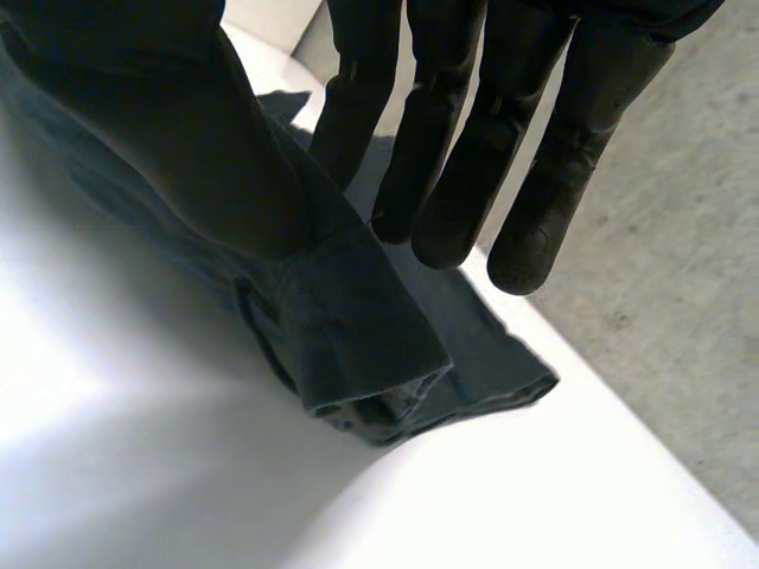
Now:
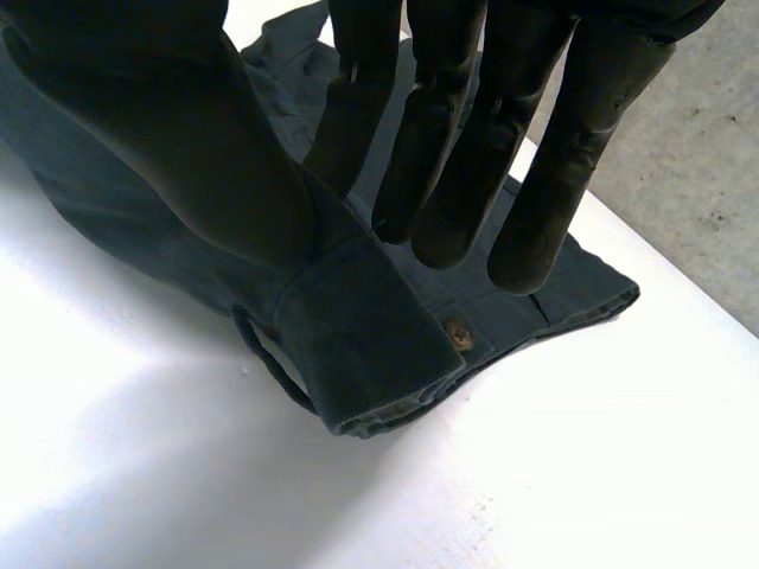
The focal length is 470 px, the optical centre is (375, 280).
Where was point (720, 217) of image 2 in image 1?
[623, 317]
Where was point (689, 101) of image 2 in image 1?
[597, 208]
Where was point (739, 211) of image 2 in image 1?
[638, 313]
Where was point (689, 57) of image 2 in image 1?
[602, 168]
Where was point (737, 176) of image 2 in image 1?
[637, 280]
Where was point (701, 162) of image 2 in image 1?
[607, 265]
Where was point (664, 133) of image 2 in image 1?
[576, 234]
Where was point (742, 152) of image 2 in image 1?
[641, 259]
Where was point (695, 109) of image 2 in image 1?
[602, 216]
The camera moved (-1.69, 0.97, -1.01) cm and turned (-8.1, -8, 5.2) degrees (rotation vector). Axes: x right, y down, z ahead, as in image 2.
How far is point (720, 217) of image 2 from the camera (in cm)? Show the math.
In image 1: (623, 317)
Lens distortion: small
Corrected for the turn = (623, 317) rotated by (8.1, 8, -5.2) degrees = (714, 223)
Parallax in x = 714 - 720 = -6 px, too small to triangulate
Estimated depth ≈ 57.7 cm
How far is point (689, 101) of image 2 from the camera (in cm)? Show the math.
In image 1: (597, 208)
Lens distortion: small
Corrected for the turn = (597, 208) rotated by (8.1, 8, -5.2) degrees = (682, 103)
Parallax in x = 682 - 689 = -7 px, too small to triangulate
Estimated depth ≈ 57.8 cm
